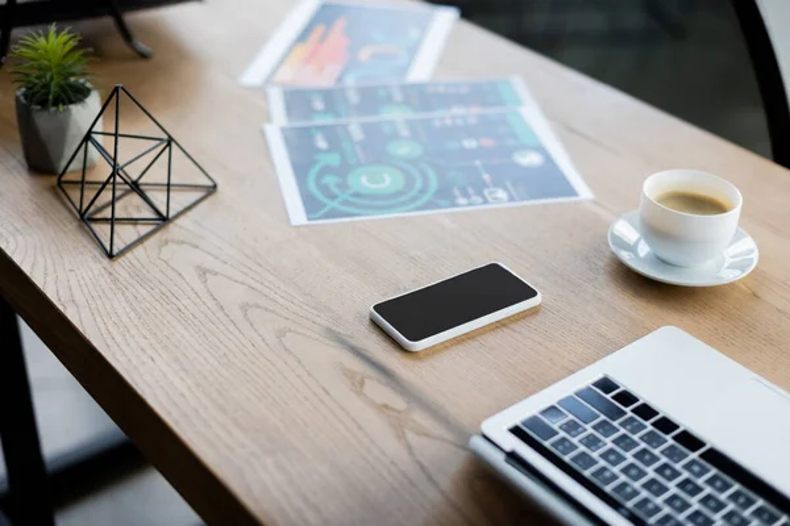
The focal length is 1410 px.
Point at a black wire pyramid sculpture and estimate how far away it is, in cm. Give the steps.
Position in the image: (131, 179)
Opposite edges: (119, 84), (137, 243)
Size in the image = sqrt((137 - 119)**2 + (243 - 84)**2) = 160 px
True size ~ 14.9 cm
Depth = focal length * true size / size in the image = 1410 * 14.9 / 160 = 131.3 cm
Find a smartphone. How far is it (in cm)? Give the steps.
Position in the image: (454, 307)
Opposite edges: (378, 325), (531, 286)
Size in the image = sqrt((531 - 378)**2 + (325 - 286)**2) = 158 px
True size ~ 13.1 cm
Depth = focal length * true size / size in the image = 1410 * 13.1 / 158 = 116.9 cm
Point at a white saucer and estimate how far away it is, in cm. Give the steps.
Position in the image: (681, 275)
Opposite edges: (610, 245), (753, 268)
Size in the image = sqrt((753 - 610)**2 + (268 - 245)**2) = 145 px
True size ~ 12.7 cm
Depth = focal length * true size / size in the image = 1410 * 12.7 / 145 = 123.5 cm
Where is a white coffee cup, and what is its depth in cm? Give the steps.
Position in the image: (684, 225)
Opposite edges: (640, 220), (739, 216)
Size in the image = sqrt((739 - 640)**2 + (220 - 216)**2) = 99 px
True size ~ 8.4 cm
Depth = focal length * true size / size in the image = 1410 * 8.4 / 99 = 119.6 cm
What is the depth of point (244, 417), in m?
1.06
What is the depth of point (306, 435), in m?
1.05
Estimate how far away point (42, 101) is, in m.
1.31
